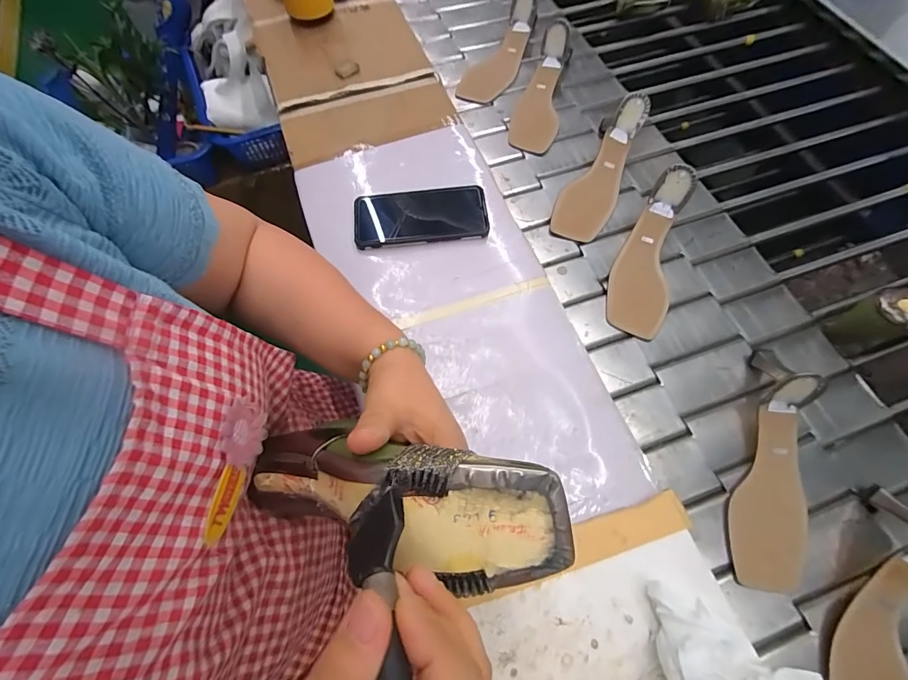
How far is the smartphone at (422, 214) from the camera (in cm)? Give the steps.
Opposite edges: (354, 223), (486, 209)
Actual size parallel to the image plane ~ 16.7 cm
Apparent size = sqrt((486 - 354)**2 + (223 - 209)**2) = 133 px
Focal length ~ 410 px
Depth = focal length * actual size / apparent size = 410 * 16.7 / 133 = 51.5 cm
